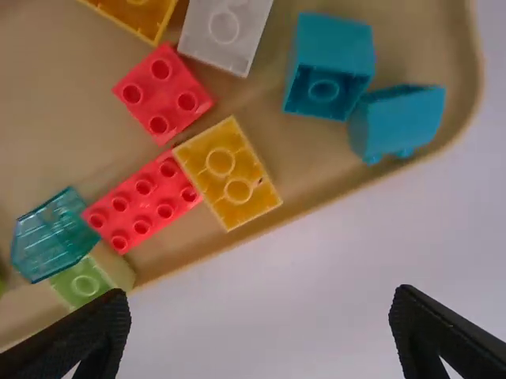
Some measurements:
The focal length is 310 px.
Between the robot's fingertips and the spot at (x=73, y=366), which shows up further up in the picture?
the robot's fingertips

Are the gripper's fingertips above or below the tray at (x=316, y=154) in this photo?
below

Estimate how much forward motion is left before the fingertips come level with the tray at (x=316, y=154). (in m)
0.087

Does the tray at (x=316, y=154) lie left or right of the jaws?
right

